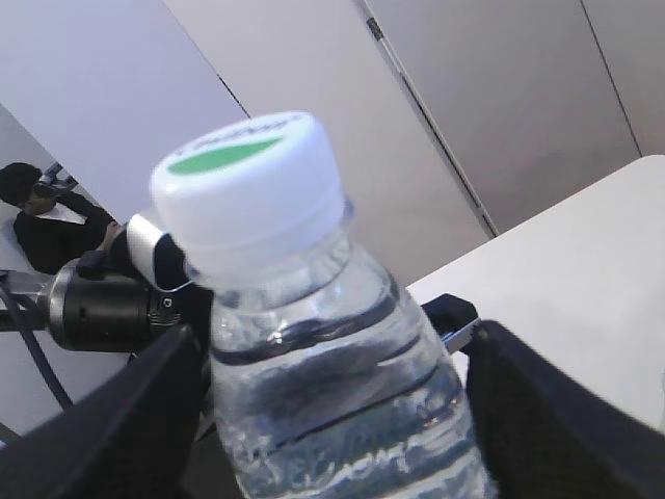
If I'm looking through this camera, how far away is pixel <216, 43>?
108.6 cm.

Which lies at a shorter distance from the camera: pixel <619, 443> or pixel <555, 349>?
Pixel <619, 443>.

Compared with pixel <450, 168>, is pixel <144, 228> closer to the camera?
Yes.

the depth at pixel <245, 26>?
106.6 cm.

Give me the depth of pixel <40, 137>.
114.5 cm.

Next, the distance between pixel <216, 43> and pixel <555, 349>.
89.3 cm.

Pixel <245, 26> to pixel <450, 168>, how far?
56.4 cm.

